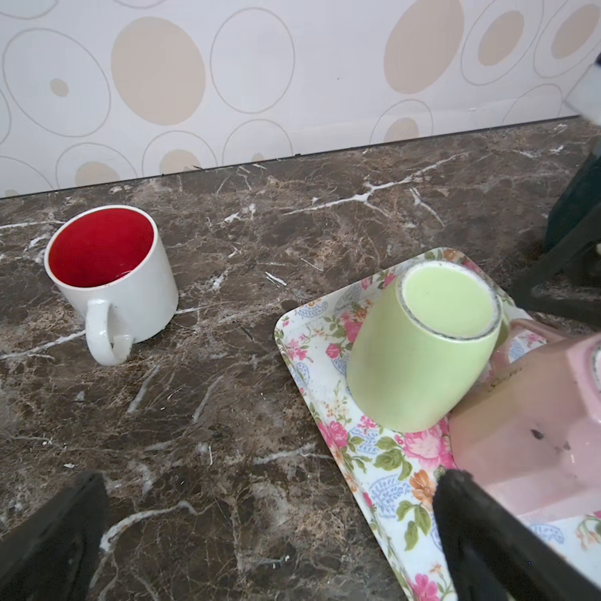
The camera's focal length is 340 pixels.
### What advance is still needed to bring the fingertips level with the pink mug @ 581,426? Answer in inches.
2.0in ahead.

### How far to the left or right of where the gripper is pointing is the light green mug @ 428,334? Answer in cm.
Probably 8.6cm right.

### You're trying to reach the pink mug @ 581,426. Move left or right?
Should be right.

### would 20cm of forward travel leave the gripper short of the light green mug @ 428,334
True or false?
False.

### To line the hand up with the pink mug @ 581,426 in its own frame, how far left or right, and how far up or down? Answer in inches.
It's 5.7in right and 1.2in down in the gripper's frame.

